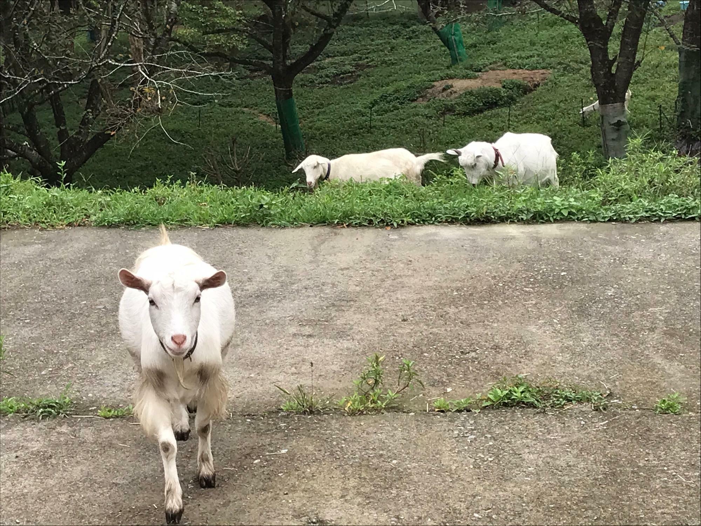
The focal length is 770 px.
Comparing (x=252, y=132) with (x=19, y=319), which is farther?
(x=252, y=132)

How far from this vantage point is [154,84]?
10.8 metres

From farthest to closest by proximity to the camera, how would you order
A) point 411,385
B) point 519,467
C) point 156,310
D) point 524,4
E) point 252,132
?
point 252,132
point 524,4
point 411,385
point 519,467
point 156,310

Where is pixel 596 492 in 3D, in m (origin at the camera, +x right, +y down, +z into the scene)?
(1.17, 1.09, 3.66)

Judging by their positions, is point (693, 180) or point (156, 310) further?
point (693, 180)

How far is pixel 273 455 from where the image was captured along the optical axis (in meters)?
3.95

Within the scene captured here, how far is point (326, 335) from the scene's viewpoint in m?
5.20

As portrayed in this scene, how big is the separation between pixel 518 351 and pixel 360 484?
167 centimetres

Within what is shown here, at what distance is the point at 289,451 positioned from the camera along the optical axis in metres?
3.98

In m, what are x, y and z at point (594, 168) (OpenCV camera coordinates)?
(3.53, -1.36, 11.11)

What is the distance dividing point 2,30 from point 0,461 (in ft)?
31.9

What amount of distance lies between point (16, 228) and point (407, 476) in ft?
17.1

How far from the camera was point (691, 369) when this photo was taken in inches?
185

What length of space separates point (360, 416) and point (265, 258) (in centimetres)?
251

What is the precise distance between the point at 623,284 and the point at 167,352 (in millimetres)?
3847

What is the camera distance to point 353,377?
15.3 feet

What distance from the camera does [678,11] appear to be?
21281 millimetres

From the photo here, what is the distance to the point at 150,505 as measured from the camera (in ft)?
11.8

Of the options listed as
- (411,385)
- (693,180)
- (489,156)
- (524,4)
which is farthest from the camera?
(524,4)

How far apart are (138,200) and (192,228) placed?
3.40 ft

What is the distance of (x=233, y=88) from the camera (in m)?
24.2

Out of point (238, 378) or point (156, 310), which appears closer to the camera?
point (156, 310)

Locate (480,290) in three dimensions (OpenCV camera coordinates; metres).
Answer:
(0.97, 0.21, 5.78)
